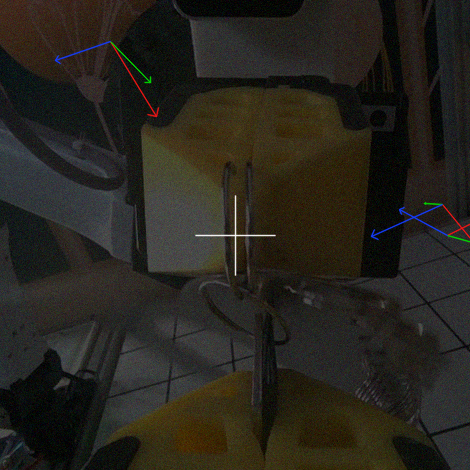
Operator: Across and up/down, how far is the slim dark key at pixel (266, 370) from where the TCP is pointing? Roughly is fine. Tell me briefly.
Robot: Move the gripper 0.00 meters to the right and 0.02 meters up.
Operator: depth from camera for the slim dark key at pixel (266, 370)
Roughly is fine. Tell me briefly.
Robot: Maybe 0.08 meters.
